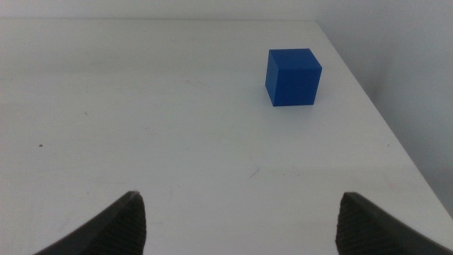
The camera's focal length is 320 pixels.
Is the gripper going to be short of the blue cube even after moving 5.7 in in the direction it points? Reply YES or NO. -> YES
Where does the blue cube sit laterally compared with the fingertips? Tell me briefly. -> Laterally, the blue cube lies away from the gripper tips by 2.7 in right.
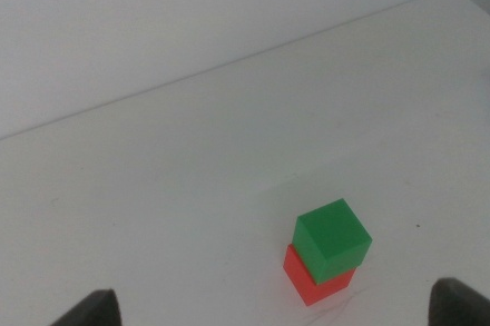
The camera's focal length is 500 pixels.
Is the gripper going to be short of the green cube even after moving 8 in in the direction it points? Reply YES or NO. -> YES
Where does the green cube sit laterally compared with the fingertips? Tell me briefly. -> Laterally, the green cube lies away from the gripper tips by 2.2 in right.
